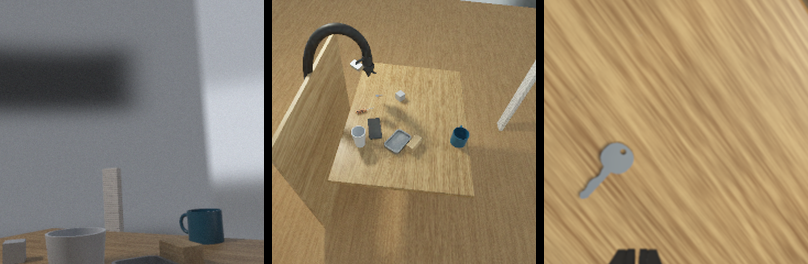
Question: Which is further off, the surface at (687, 22) or the surface at (727, 221)?
Answer: The surface at (727, 221)

Question: Guess how far the surface at (602, 183) is from the lens. Report lengths in metres.
Answer: About 0.285 m

Question: Roughly how far is the surface at (603, 178) from the key at (610, 165) in the actual scene (metres)?
Answer: About 0.011 m

Question: From the viewpoint of this shot, is the key at (610, 165) under 0.5 m away?
Answer: Yes

Question: In this picture, how far from the camera is the surface at (603, 178) (metres)?
Answer: About 0.281 m

Question: The surface at (553, 39) is how far from the camera (metres)?
Answer: About 0.255 m

